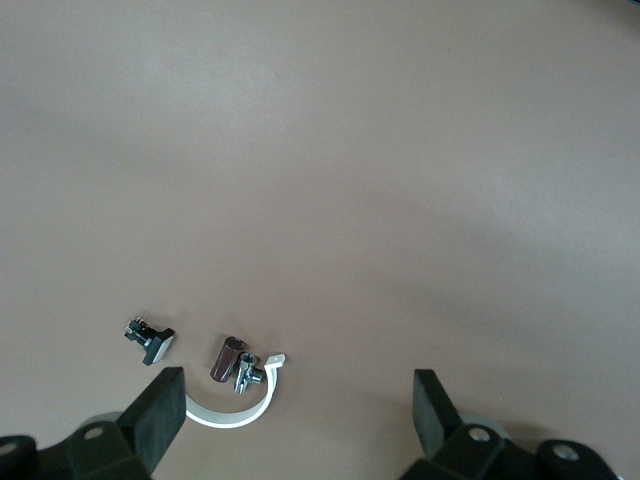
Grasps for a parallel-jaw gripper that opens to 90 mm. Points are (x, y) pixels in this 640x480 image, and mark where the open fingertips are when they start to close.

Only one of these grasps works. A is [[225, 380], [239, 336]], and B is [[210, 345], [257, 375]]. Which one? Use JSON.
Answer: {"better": "A", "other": "finger_hits_object"}

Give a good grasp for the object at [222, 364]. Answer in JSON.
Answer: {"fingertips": [[213, 359], [261, 386]]}

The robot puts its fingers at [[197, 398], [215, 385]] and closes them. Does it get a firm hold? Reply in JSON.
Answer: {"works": false, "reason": "misses"}

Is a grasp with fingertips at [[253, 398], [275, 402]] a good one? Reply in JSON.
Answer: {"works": true}

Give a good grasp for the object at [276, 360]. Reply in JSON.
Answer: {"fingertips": [[251, 399], [266, 414]]}

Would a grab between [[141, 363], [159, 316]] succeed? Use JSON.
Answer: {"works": true}

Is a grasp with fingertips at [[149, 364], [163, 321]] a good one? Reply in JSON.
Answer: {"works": true}

